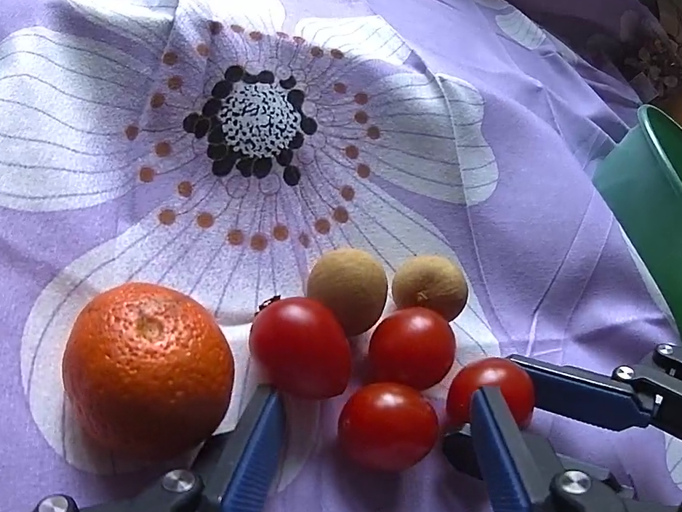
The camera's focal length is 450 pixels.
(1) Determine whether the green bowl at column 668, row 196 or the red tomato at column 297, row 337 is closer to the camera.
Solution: the red tomato
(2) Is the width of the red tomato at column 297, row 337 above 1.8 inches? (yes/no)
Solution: no
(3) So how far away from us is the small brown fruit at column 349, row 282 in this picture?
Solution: 5.3 inches
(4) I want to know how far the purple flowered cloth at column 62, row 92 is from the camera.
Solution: 4.4 inches
